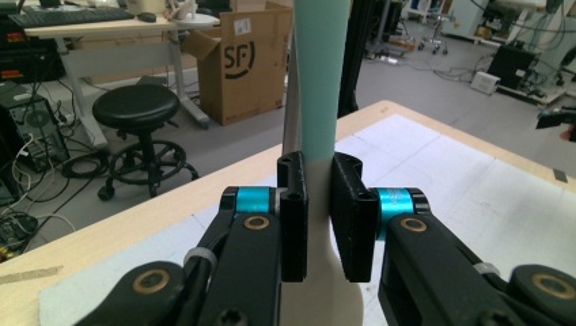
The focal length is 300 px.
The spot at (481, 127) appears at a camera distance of 2222 mm.
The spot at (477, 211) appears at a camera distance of 513 mm.
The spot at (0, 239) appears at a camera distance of 1039 mm.
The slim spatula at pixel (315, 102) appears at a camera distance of 88 mm.
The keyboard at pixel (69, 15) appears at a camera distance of 1268 mm.
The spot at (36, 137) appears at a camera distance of 1336 mm.
